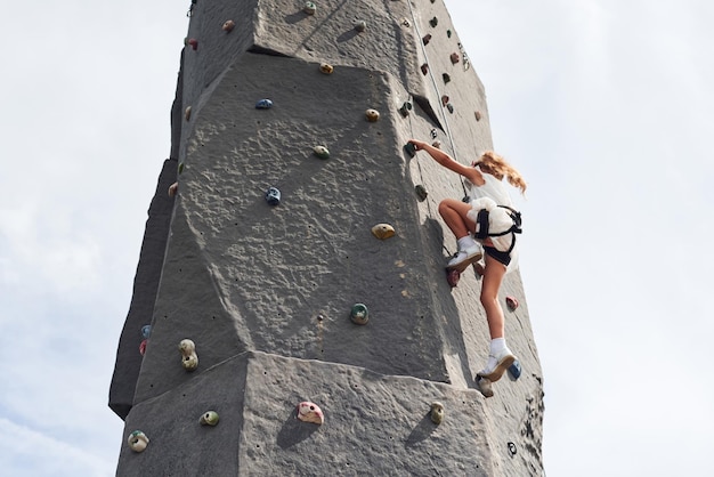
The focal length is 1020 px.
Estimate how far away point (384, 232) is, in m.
4.539
